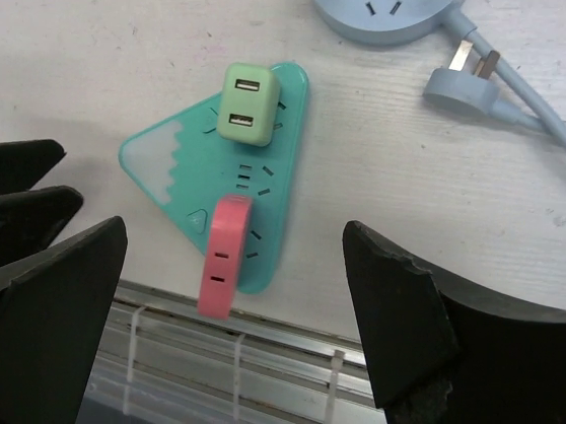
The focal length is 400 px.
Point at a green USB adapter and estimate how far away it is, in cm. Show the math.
Position in the image: (251, 88)
Edges: (241, 142), (256, 65)
Apparent size = √((256 - 241)² + (142 - 65)²) = 78 px
Real size ≈ 3.9 cm
Depth = focal length × real size / apparent size = 400 × 3.9 / 78 = 20.0 cm
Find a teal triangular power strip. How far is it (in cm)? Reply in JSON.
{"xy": [183, 164], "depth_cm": 25.8}
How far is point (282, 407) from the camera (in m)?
0.293
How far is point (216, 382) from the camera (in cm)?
31.1
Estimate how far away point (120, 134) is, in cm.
32.6
